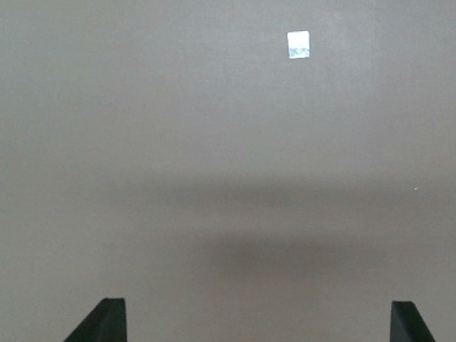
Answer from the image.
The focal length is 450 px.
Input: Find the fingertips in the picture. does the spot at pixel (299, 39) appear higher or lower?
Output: higher
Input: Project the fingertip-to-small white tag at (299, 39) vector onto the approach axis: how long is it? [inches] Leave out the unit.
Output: 15
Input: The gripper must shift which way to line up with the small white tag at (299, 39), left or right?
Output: right
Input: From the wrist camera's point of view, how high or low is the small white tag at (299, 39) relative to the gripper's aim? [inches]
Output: up 6
